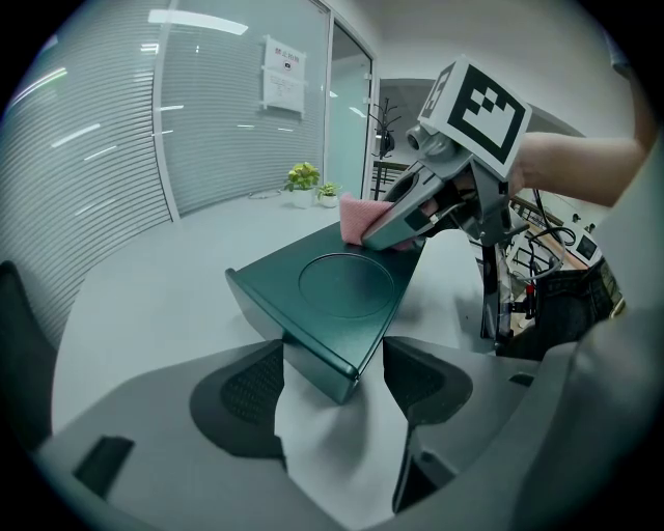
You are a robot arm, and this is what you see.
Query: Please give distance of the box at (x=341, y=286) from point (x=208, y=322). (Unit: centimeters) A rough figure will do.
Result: I'd say 18 centimeters.
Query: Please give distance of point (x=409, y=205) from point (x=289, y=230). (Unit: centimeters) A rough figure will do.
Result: I'd say 31 centimeters.
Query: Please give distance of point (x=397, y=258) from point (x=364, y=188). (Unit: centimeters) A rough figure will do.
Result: I'd say 208 centimeters.
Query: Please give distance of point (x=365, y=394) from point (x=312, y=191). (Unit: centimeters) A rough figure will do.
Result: I'd say 55 centimeters.
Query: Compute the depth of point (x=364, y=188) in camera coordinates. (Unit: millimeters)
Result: It's roughly 1939 millimeters from the lens.
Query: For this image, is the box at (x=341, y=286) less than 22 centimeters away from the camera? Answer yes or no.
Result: Yes.
